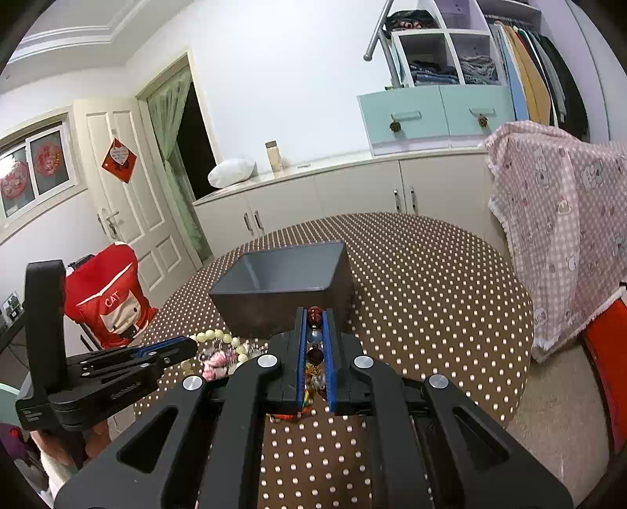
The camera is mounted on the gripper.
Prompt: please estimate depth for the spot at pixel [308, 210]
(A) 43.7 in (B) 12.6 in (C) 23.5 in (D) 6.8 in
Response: (A)

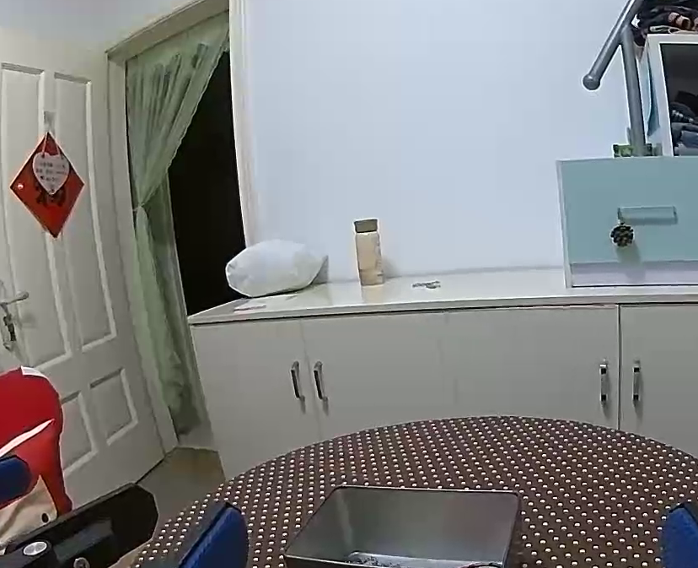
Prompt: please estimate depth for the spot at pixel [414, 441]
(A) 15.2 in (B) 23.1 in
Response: (B)

